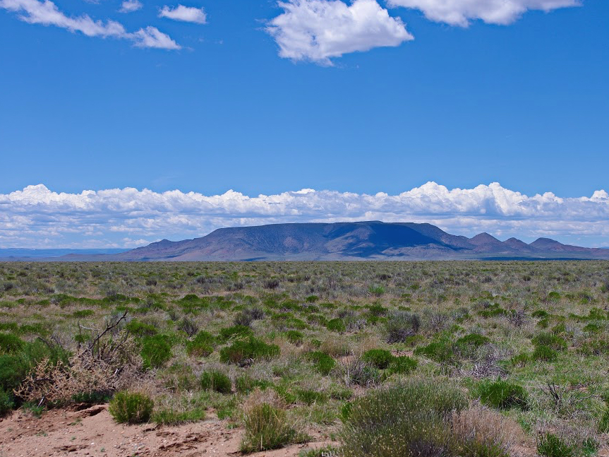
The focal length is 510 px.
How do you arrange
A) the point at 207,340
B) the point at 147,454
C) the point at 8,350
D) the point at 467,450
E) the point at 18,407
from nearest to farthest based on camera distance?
1. the point at 467,450
2. the point at 147,454
3. the point at 18,407
4. the point at 8,350
5. the point at 207,340

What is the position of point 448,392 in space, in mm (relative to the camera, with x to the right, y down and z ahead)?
(1695, 1928, 5932)

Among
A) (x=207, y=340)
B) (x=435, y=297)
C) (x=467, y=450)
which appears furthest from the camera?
(x=435, y=297)

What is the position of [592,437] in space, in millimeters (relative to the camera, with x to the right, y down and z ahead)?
(3377, 2451, 5879)

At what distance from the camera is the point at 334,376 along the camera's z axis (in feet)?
30.7

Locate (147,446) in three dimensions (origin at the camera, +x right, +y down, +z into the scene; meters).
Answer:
(-1.90, 2.65, 6.19)

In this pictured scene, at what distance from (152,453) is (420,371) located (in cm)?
549

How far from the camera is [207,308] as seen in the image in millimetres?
19671

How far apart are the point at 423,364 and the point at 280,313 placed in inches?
346

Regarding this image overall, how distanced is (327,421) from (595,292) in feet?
70.6

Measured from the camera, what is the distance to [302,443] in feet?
20.1

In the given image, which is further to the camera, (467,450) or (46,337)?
(46,337)

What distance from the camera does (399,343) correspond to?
13210 millimetres

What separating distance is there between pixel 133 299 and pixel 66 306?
273cm

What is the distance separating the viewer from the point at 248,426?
6.20 metres

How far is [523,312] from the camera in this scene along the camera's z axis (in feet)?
56.6

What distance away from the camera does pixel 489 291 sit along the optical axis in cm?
2503

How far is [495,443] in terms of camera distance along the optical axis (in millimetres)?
5006

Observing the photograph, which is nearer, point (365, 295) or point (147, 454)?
point (147, 454)

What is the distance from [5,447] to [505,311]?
598 inches

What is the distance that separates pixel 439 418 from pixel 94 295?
22363mm

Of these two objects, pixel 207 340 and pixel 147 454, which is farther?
pixel 207 340

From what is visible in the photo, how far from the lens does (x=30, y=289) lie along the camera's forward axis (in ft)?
84.8
